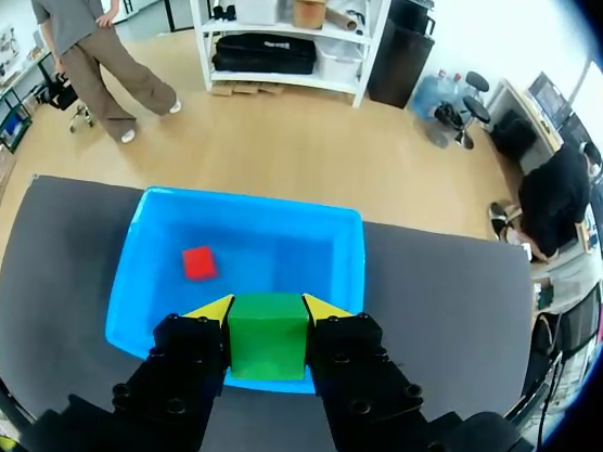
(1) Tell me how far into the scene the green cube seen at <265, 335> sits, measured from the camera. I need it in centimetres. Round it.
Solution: 9 centimetres.
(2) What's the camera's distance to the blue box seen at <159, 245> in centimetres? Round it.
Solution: 23 centimetres.
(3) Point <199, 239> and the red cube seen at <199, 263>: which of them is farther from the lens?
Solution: Point <199, 239>.
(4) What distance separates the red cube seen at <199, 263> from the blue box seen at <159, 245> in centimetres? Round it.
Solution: 6 centimetres.
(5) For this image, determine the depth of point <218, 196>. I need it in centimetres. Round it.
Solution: 20 centimetres.
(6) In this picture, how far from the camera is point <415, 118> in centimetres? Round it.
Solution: 153 centimetres.
